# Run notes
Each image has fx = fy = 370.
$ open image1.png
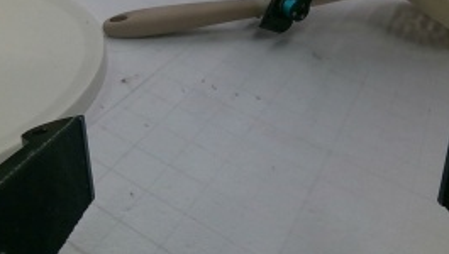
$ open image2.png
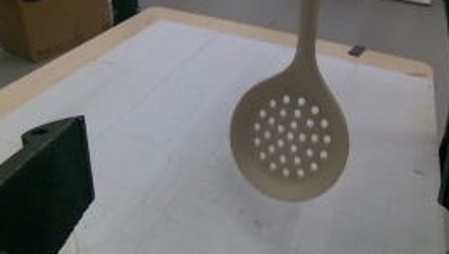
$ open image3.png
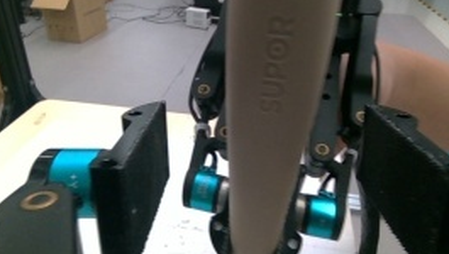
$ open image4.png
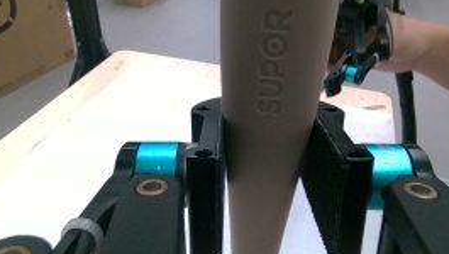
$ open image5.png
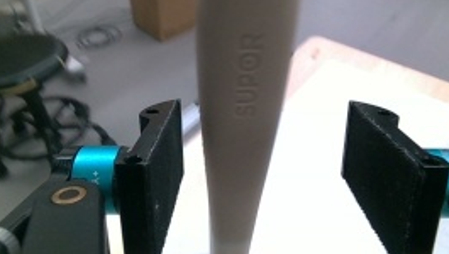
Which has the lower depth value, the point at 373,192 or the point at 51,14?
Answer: the point at 373,192
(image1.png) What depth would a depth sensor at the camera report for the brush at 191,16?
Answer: 0.271 m
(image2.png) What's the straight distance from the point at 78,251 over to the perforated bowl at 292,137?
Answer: 0.200 m
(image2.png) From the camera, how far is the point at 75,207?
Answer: 0.088 m
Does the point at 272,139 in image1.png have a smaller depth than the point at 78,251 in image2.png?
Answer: yes
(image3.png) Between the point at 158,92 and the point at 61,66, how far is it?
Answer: 0.747 m
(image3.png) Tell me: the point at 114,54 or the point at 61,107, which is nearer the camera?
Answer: the point at 61,107
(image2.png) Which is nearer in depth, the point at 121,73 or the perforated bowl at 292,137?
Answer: the perforated bowl at 292,137
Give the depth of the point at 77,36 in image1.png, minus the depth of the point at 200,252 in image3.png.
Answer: -0.179 m
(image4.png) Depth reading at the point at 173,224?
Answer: 0.062 m
